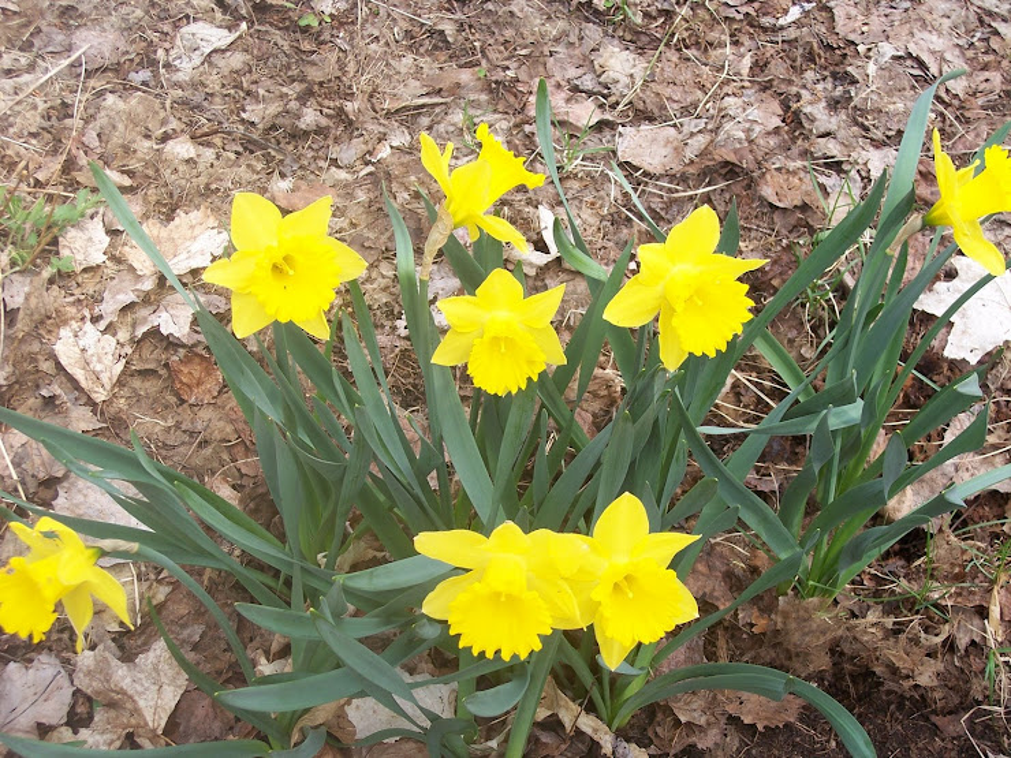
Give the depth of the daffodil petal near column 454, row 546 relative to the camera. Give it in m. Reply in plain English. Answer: The daffodil petal near column 454, row 546 sits 0.67 m from the camera.
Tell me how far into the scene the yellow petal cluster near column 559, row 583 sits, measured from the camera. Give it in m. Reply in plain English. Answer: Looking through the camera, the yellow petal cluster near column 559, row 583 is about 0.67 m away.
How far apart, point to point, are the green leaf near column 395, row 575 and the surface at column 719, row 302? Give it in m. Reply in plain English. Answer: The real-world distance between the green leaf near column 395, row 575 and the surface at column 719, row 302 is approximately 0.28 m.
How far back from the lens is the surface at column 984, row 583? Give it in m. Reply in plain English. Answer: The image puts the surface at column 984, row 583 at a depth of 1.01 m.
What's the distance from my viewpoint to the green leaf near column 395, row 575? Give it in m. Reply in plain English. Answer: The image puts the green leaf near column 395, row 575 at a depth of 0.74 m.
